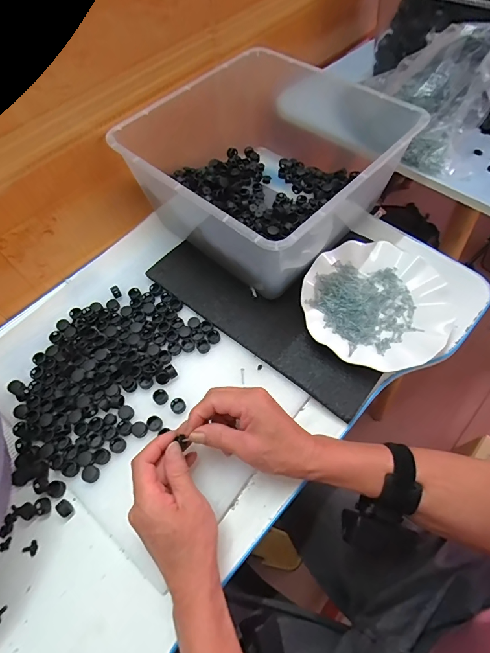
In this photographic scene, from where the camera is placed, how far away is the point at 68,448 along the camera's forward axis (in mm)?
416

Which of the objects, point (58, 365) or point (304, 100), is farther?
point (304, 100)

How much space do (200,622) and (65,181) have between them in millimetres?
505

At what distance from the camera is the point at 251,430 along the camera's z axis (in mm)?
352

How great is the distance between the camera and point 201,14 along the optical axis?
0.473 metres

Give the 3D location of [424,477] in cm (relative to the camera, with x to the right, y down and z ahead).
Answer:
(17.4, 14.6, 35.2)

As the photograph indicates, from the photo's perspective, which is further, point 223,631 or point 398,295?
point 398,295

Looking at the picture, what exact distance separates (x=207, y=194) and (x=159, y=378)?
284 mm

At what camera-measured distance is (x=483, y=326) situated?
1.198m

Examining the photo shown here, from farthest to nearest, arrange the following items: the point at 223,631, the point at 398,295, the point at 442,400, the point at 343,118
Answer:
the point at 442,400, the point at 343,118, the point at 398,295, the point at 223,631

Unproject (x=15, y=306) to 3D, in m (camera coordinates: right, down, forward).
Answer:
(-0.332, -0.030, 0.529)

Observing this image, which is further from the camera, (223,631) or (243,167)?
(243,167)

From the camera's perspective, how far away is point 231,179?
58.7cm

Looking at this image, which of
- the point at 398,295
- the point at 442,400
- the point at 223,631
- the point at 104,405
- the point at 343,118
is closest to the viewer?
the point at 223,631

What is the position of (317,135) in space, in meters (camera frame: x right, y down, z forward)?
(0.118, -0.308, 0.589)

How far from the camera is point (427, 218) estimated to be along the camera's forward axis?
1448 millimetres

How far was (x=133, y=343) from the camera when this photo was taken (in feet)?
1.565

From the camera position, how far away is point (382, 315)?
18.54 inches

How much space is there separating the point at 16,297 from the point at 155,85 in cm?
34.5

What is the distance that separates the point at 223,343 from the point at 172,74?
0.367 metres

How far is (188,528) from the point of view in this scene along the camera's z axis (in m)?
0.324

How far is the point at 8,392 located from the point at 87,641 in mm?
279

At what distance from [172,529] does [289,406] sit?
18.9 cm
